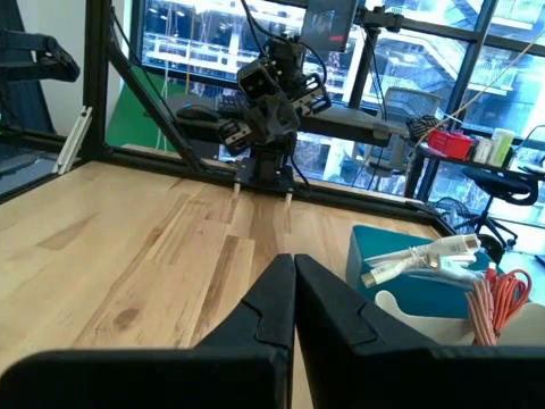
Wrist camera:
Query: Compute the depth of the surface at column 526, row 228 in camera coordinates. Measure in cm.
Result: 359.1 cm
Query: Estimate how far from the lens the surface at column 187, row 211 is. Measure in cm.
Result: 59.1 cm
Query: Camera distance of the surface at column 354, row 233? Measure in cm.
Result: 48.1 cm
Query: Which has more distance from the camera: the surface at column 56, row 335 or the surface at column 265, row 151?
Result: The surface at column 265, row 151
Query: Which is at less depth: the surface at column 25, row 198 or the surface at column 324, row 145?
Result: The surface at column 25, row 198
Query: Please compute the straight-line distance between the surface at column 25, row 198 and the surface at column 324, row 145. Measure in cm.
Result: 307.5 cm
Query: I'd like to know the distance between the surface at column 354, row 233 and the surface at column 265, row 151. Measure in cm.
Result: 31.5 cm
